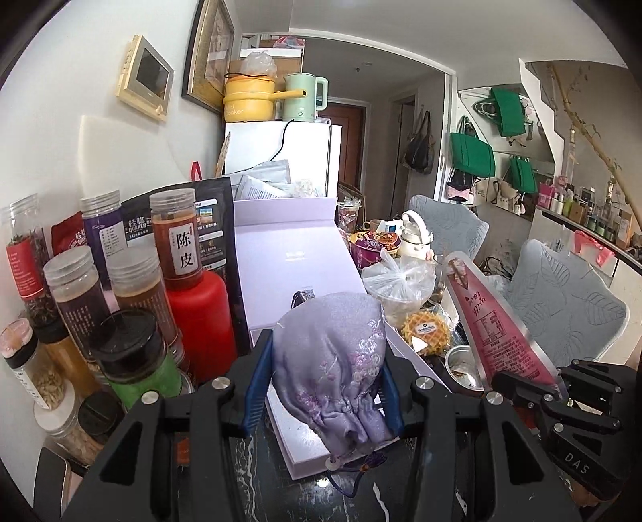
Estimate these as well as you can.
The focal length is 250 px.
Which sits in front relative to the camera, point <380, 63> or point <301, 384>? Answer in a sentence.
Of point <380, 63> and point <301, 384>, nearest the camera position is point <301, 384>.
Tell which is farther away: point <388, 71> or point <409, 292>. Answer in a sentence.
Given point <388, 71> and point <409, 292>, the farther one from the lens is point <388, 71>.
distance from camera to point <297, 296>? Answer in a sentence.
By my estimate, point <297, 296> is 40.6cm from the camera.
Please determine how far apart point <367, 414> and point <301, 384> are. Answer in a sentence.
The distance from point <367, 414> to point <301, 384> is 2.8cm.
Are the camera and point <350, 96> more than 100cm apart?
Yes
Depth reading at point <367, 414>? Answer in a sentence.
The distance between the camera and point <367, 414> comes out to 8.2cm.
